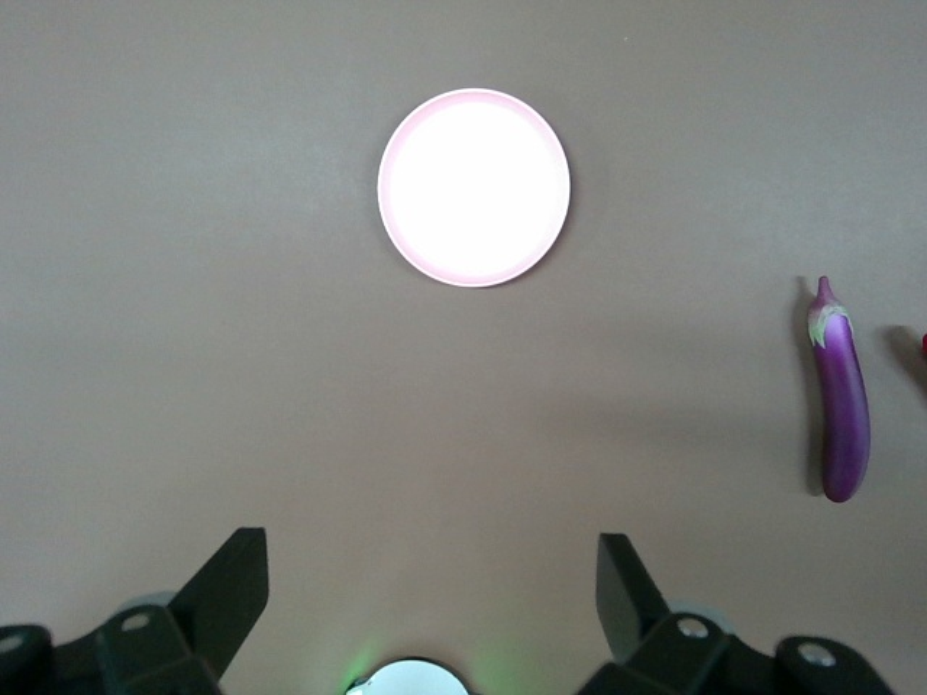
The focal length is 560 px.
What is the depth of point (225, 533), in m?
0.70
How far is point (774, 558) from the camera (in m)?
0.65
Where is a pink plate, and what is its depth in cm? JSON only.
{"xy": [474, 190], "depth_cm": 59.5}
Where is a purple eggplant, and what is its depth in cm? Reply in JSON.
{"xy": [845, 406], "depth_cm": 58.0}
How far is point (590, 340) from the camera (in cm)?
62.1
